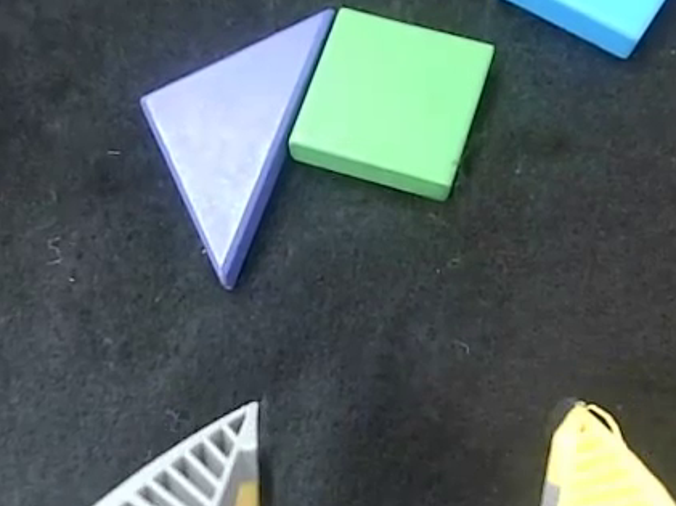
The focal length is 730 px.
the green square grip opening: 3.7 cm
Euclidean distance the green square at x=392, y=102 to the purple triangle at x=225, y=138: 3.8 cm
